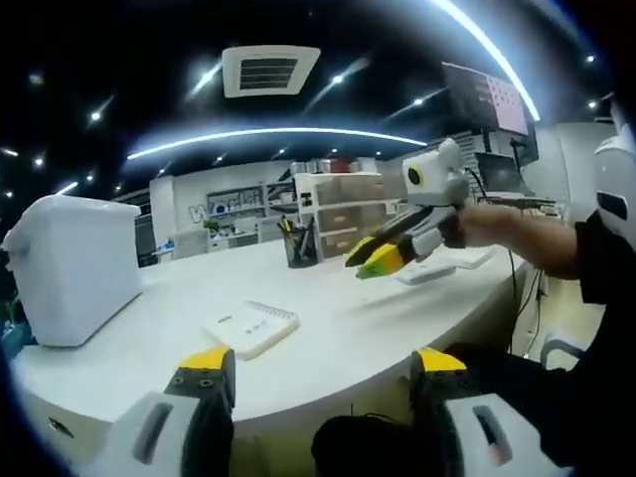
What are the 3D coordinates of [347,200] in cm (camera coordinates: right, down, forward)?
(8.0, -10.3, 57.0)

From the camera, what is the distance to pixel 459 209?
0.696ft

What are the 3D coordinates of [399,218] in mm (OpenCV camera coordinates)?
(107, -27, 267)

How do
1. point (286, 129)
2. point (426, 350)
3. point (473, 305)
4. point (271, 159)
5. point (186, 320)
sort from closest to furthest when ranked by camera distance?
point (426, 350), point (473, 305), point (186, 320), point (286, 129), point (271, 159)

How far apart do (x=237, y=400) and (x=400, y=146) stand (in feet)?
19.96

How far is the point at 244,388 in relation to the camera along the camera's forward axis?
13.8cm

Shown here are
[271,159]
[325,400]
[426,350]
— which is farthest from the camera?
[271,159]

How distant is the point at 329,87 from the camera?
258.6 cm

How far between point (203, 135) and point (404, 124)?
4.08 m

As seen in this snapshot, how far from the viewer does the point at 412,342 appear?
17.4 centimetres

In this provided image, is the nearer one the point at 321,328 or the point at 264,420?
the point at 264,420

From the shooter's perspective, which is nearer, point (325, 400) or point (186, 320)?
point (325, 400)

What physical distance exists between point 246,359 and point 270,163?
579.6 centimetres

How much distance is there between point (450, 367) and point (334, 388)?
0.10 metres

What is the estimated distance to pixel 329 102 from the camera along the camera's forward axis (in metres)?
3.03

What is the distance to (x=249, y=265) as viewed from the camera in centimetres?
65.9

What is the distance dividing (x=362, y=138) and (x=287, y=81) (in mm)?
3179

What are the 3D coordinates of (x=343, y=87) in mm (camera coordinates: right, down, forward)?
(368, -2308, 2606)

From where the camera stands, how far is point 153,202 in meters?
4.10

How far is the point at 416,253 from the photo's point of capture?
0.21m

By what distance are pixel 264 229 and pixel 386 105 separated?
3.08m

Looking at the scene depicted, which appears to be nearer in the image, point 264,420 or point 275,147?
point 264,420

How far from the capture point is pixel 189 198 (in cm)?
469.1
